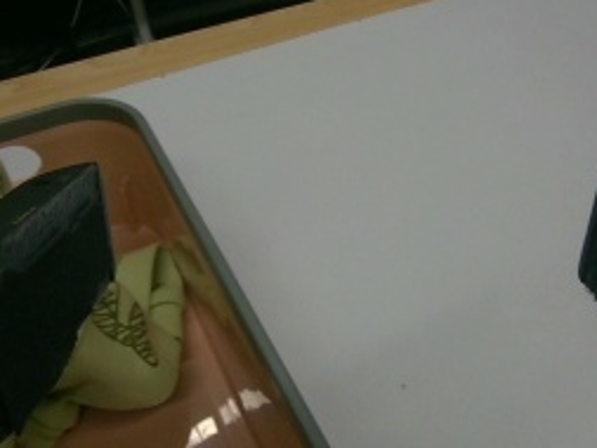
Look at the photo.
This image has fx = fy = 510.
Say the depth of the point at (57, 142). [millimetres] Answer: That's 275 millimeters.
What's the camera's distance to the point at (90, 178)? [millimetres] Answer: Maybe 84 millimeters.
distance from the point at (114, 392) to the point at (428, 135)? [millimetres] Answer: ~273 millimeters
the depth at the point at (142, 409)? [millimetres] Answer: It's 240 millimeters away.
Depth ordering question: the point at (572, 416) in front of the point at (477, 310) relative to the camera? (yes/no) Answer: Yes.
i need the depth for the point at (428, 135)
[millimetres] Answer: Around 380 millimeters.
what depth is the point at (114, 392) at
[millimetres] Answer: 228 millimeters from the camera.
